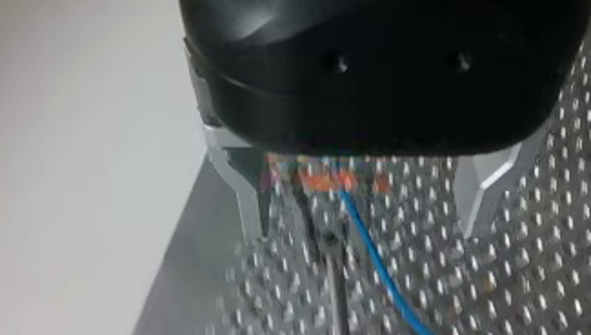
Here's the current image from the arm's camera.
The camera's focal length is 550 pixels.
In this image, the depth of point column 248, row 324 is roughly 34.5 centimetres.
When the post seen at column 340, row 286 and point column 159, row 113 are compared by camera distance, the farther is point column 159, row 113.
Of point column 37, row 330 and point column 557, row 314, the more remote from the camera is point column 37, row 330.
The estimated depth of point column 424, row 299 from the camera is 34.0 centimetres.
The camera depth at point column 288, row 323 is 34.3 centimetres.
Going straight from the post seen at column 340, row 286 to point column 557, row 314 covers 15.1 centimetres.
